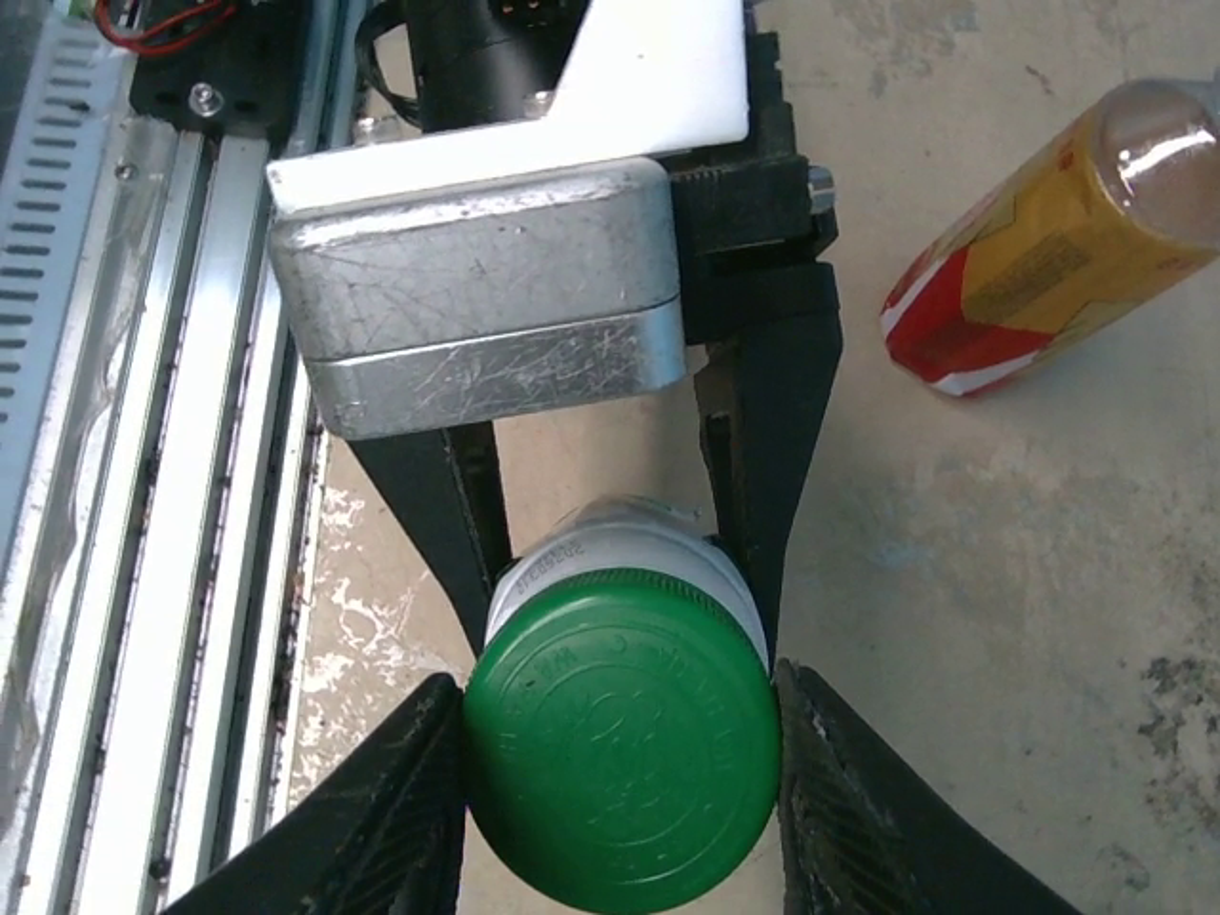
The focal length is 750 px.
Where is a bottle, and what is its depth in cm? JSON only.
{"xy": [1108, 218], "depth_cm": 24.1}
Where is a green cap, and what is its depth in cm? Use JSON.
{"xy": [624, 723], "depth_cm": 8.5}
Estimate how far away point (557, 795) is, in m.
0.085
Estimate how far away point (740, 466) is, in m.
0.144
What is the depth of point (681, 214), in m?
0.082
